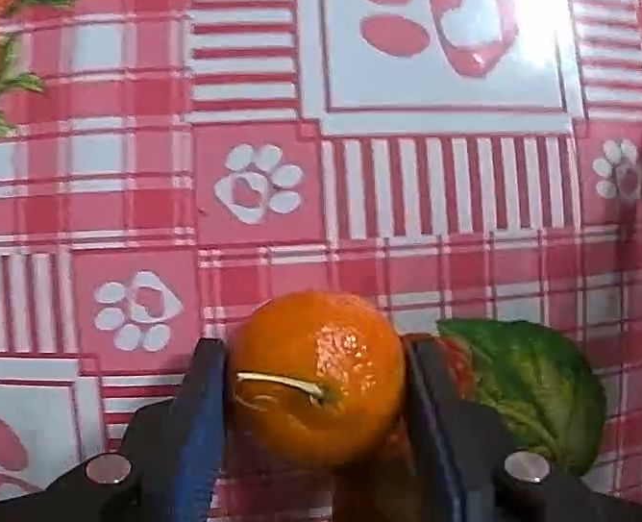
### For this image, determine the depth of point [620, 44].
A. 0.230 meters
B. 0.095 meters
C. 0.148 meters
C

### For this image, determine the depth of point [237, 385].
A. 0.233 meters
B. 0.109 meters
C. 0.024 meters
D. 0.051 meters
B

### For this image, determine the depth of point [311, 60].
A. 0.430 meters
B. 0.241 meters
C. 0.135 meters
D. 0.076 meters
C

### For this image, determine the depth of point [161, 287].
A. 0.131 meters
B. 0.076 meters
A

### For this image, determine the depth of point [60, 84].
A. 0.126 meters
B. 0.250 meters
A

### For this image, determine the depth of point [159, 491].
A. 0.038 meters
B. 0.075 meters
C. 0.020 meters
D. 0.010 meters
B

